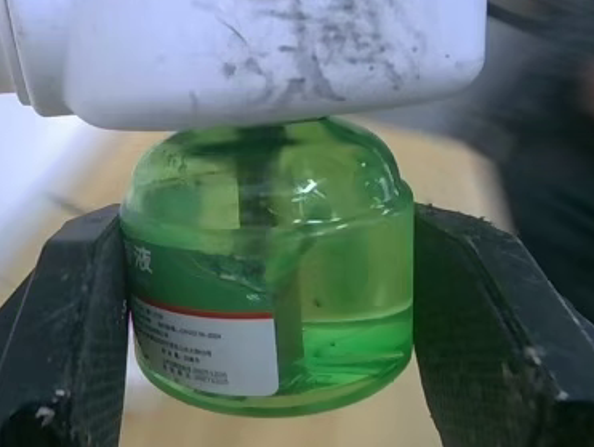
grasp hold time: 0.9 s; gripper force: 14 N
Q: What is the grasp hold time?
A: The grasp hold time is 0.9 s.
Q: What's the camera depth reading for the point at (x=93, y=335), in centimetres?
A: 6.7 centimeters
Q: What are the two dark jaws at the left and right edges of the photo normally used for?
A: They are normally used for gripping and holding objects.
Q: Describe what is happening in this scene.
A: Two dark gripper fingers are on either side of a see-through green container with a white and green label and some liquid inside. A scuffed white part crosses the top of the view. The background is blurry, with a tan surface and a dark area on the right.
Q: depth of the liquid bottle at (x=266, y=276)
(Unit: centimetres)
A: 7.5 centimeters
